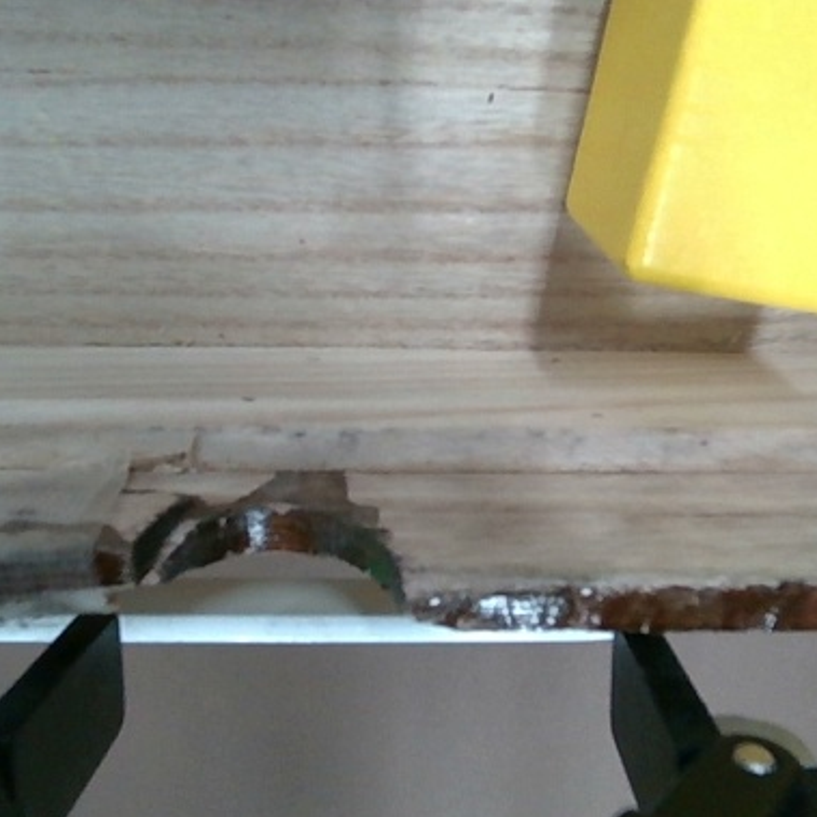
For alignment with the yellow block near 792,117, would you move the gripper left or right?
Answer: right
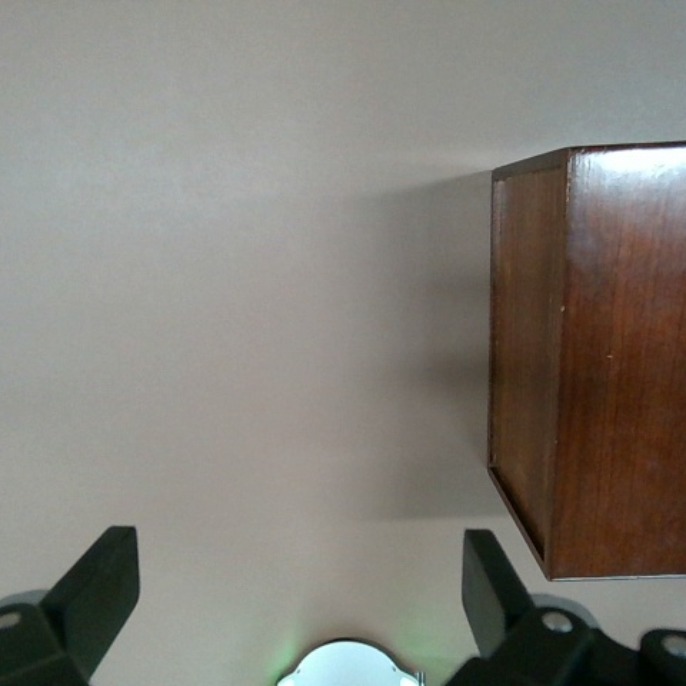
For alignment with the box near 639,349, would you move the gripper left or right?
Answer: right
